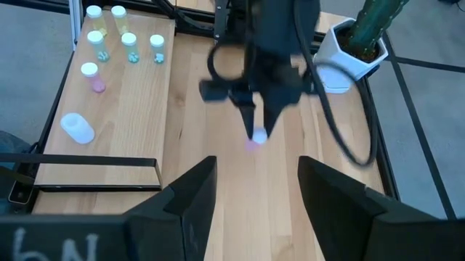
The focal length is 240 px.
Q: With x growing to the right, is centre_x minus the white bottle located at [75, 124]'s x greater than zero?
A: Yes.
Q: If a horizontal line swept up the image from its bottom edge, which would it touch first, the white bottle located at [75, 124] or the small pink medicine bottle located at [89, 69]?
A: The white bottle.
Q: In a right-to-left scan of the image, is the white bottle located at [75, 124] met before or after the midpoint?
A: After.
